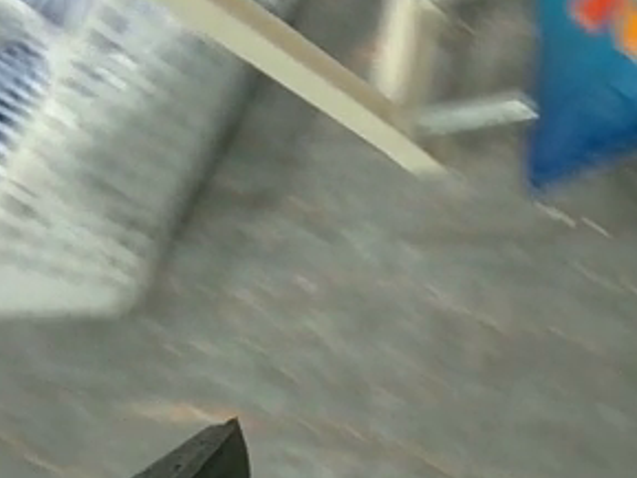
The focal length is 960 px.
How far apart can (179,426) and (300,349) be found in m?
0.075

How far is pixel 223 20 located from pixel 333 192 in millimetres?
134

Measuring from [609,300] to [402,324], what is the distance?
0.284ft

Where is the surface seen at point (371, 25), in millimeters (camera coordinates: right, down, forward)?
(25, -94, 437)

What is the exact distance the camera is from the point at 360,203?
0.403 metres

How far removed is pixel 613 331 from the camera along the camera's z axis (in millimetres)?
304

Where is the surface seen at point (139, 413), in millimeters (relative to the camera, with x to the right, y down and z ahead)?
(-82, 82, 454)

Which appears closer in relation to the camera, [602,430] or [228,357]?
[602,430]

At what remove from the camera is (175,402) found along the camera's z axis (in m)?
0.440

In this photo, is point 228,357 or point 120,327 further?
point 120,327

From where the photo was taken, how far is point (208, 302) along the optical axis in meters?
0.447

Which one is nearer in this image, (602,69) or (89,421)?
(602,69)

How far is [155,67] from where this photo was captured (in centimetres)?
42.5

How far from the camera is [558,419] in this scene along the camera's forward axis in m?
0.306

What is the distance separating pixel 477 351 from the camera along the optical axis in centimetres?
33.7

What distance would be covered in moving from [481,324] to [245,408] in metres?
0.119

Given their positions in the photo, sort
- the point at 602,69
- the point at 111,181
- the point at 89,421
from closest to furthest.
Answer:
the point at 602,69 → the point at 111,181 → the point at 89,421

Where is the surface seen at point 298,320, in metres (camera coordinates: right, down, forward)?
(-0.007, 0.035, 0.404)

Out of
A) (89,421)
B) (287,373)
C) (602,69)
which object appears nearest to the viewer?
(602,69)

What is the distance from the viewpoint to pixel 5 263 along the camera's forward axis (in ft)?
1.328

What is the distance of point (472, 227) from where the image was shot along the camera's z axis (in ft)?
1.174

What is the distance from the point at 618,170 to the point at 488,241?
5.5 cm

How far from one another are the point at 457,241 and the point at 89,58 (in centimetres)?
15.6
